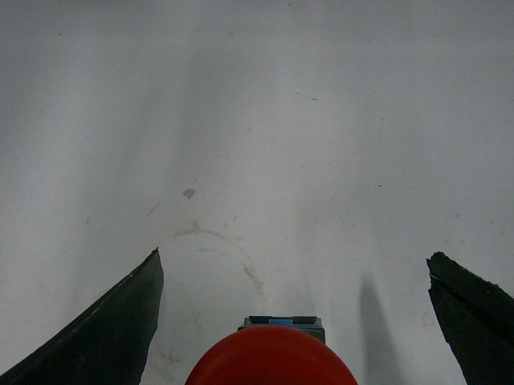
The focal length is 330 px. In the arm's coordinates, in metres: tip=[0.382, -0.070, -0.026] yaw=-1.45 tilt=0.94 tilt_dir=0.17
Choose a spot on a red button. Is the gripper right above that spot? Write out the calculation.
Red button: at (272, 359)
Where the gripper would land: (292, 288)
Gap right in the picture ~ -0.005 m
Gap up in the picture ~ -0.023 m
Picture right, in the arm's axes = (cos(yaw), sin(yaw)) = (cos(-1.45), sin(-1.45)) = (0.121, -0.993)
Picture up, in the arm's axes = (-sin(yaw), cos(yaw)) = (0.993, 0.121)
Move = gap right * picture right + gap up * picture up = -0.005 * (0.121, -0.993) + (-0.023) * (0.993, 0.121) = (-0.023, 0.002) m
Goal = tip + move = (0.382, -0.070) + (-0.023, 0.002) = (0.359, -0.068) m
Distance to move = sqrt((-0.023)**2 + 0.002**2) = 0.023 m
Lined up (within 0.02 m)? 0.023 >= 0.02, so no
